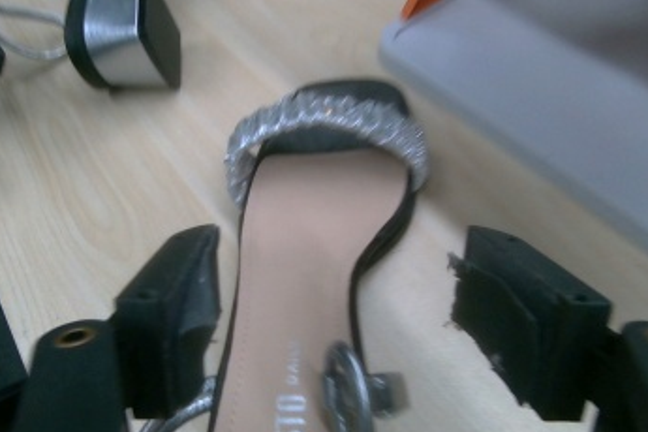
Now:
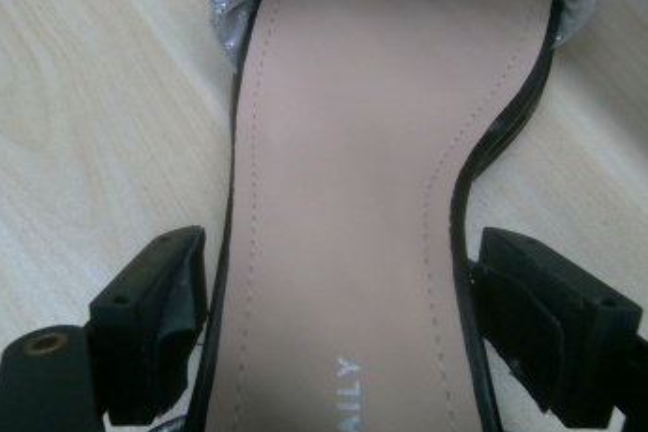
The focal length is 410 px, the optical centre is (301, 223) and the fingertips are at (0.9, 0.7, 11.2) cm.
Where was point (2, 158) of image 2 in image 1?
[104, 267]
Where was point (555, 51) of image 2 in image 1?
[417, 193]
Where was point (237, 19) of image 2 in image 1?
[243, 186]
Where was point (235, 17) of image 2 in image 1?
[242, 185]
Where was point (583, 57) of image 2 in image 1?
[436, 196]
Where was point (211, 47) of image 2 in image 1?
[228, 201]
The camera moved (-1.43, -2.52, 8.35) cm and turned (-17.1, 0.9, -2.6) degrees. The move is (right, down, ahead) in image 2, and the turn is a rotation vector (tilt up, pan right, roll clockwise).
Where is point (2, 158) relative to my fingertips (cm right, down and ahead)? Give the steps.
In image 1: (104, 267)
Lens distortion: small
Without the rotation = (104, 267) rotated by (17.1, -0.9, 2.6) degrees = (94, 134)
Disparity in x = 94 − 2 = 92 px
Pixels from centre = 94 − 301 = -207 px
Depth = (focal length × move right − pixels from centre × move ahead) ÷ disparity = (410 × (-1.43) − (-207) × 8.35) ÷ 92 = (-586.3 − (-1728.45)) ÷ 92 = 1142.15 ÷ 92 = 12.4 cm
Right of the camera = (x − centre x) × depth ÷ focal length = (2 − 301) × 12.4 ÷ 410 = -9.0 cm
Down from the camera = (y − centre y) × depth ÷ focal length = (158 − 223) × 12.4 ÷ 410 = -2.0 cm
From the fingertips = (right, down, depth) − fingertips = (-9.0, -2.0, 12.4) − (0.9, 0.7, 11.2) = (-9.9, -2.7, 1.2) cm
If I closed now, would that point be between the fingertips? no
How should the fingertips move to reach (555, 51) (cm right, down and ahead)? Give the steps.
In image 1: (417, 193)
Lens distortion: small
Without the rotation = (417, 193) rotated by (17.1, -0.9, 2.6) degrees = (422, 69)
Disparity in x = 422 − 555 = -133 px
Pixels from centre = 422 − 301 = 121 px
Depth = (focal length × move right − pixels from centre × move ahead) ÷ disparity = (410 × (-1.43) − 121 × 8.35) ÷ (-133) = (-586.3 − 1010.35) ÷ (-133) = -1596.65 ÷ (-133) = 12.0 cm
Right of the camera = (x − centre x) × depth ÷ focal length = (555 − 301) × 12.0 ÷ 410 = 7.4 cm
Down from the camera = (y − centre y) × depth ÷ focal length = (51 − 223) × 12.0 ÷ 410 = -5.0 cm
From the fingertips = (right, down, depth) − fingertips = (7.4, -5.0, 12.0) − (0.9, 0.7, 11.2) = (6.5, -5.7, 0.8) cm
If I closed now, would that point be between the fingertips? no
